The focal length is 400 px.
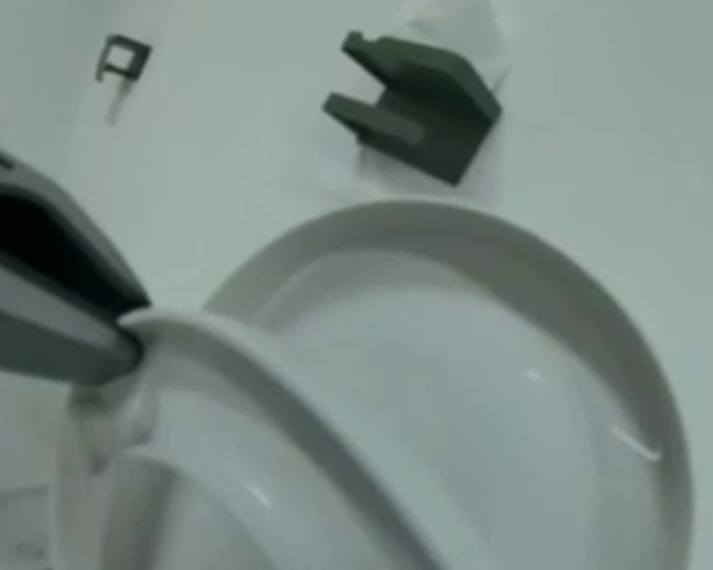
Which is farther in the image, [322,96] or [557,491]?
[322,96]

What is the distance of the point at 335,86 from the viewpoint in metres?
0.598

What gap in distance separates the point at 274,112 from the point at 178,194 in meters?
0.262

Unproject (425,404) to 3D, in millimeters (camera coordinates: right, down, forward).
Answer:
(37, 67, 220)

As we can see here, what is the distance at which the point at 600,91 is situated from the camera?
1.159 feet

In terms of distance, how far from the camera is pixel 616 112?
339 mm

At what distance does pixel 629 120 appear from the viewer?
33.0 centimetres

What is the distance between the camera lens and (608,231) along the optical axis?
324mm

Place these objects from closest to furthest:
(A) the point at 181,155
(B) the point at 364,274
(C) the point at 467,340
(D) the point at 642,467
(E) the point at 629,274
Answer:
(D) the point at 642,467, (C) the point at 467,340, (B) the point at 364,274, (E) the point at 629,274, (A) the point at 181,155

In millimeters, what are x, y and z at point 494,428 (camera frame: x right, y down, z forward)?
(71, 75, 194)

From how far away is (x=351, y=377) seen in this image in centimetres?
24.8

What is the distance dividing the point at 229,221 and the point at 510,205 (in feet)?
1.508

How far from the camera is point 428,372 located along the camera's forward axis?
0.734ft

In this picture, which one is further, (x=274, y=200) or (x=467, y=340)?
(x=274, y=200)

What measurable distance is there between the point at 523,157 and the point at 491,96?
2.78 inches

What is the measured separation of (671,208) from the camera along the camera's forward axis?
290 mm

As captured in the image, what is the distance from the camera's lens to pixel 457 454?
20.1 cm

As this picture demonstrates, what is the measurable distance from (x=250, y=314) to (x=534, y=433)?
0.645 ft

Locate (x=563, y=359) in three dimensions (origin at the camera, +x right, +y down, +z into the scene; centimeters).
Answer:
(10.4, 3.4, 18.4)

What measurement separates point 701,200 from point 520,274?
0.232 metres

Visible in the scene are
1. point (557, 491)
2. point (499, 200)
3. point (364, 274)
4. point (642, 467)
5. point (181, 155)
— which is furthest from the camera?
point (181, 155)

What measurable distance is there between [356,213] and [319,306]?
0.217 ft

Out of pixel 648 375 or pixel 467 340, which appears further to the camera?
pixel 467 340
